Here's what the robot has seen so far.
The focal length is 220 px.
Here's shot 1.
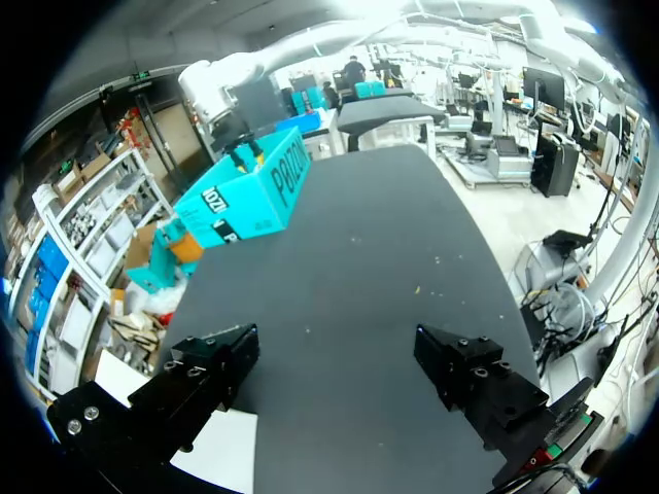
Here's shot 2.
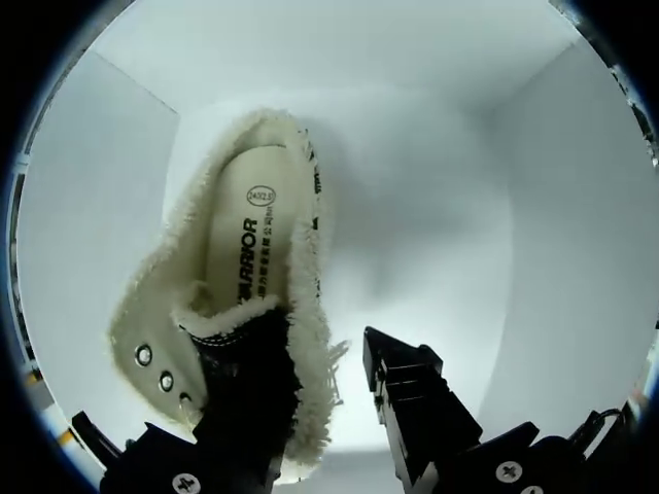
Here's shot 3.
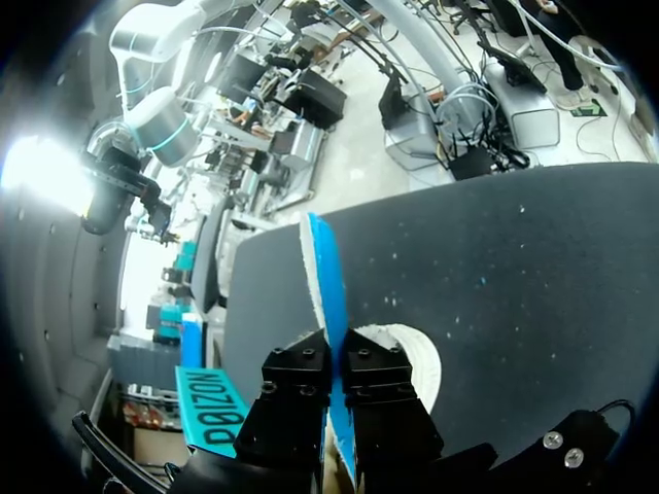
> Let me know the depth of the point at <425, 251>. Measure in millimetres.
182 mm
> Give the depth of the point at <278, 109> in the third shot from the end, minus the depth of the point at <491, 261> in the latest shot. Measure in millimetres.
1302 mm
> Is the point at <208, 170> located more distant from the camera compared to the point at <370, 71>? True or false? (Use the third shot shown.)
True
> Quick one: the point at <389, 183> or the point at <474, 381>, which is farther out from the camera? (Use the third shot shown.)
The point at <389, 183>
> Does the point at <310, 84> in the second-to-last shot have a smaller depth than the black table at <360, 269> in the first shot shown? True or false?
True
